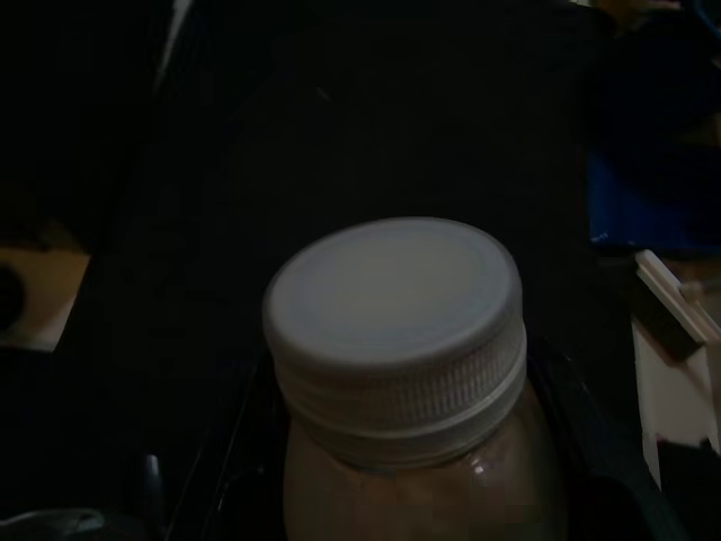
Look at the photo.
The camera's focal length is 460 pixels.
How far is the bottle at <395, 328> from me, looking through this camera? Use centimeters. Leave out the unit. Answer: 5.9
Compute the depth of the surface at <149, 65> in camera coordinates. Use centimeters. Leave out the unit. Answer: 71.3
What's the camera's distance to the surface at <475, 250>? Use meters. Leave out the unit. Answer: 0.073
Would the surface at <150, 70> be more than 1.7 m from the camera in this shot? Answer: Nope.
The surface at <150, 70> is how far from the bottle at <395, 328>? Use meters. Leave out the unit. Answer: 0.803
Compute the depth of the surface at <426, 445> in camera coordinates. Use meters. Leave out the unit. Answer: 0.061
